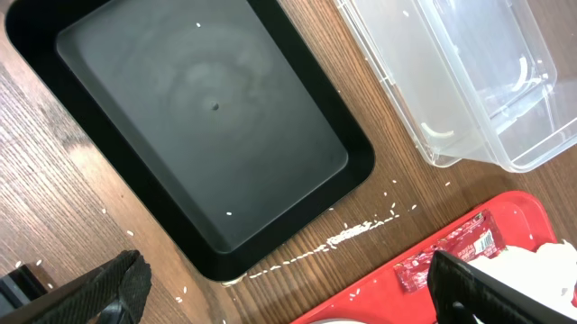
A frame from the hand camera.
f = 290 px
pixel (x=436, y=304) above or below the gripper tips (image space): below
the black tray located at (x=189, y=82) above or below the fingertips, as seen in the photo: above
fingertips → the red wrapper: 32.3 centimeters
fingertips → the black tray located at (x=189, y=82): 23.0 centimeters
